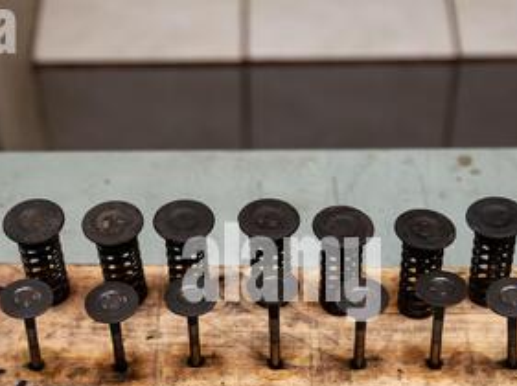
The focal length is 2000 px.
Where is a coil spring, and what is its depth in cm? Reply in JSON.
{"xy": [488, 265], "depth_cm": 116.3}
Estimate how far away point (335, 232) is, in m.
1.14
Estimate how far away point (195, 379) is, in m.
1.12
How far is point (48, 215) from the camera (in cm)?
115.1
